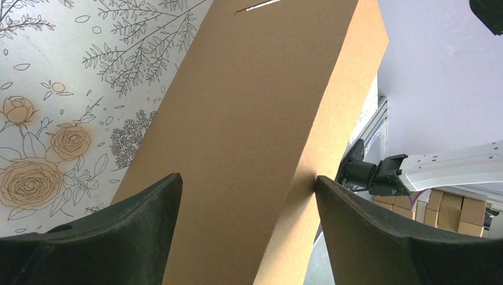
Guess how far the paper box at pixel (250, 130) is from the lens. Report lengths in centimeters.
=> 15.3 cm
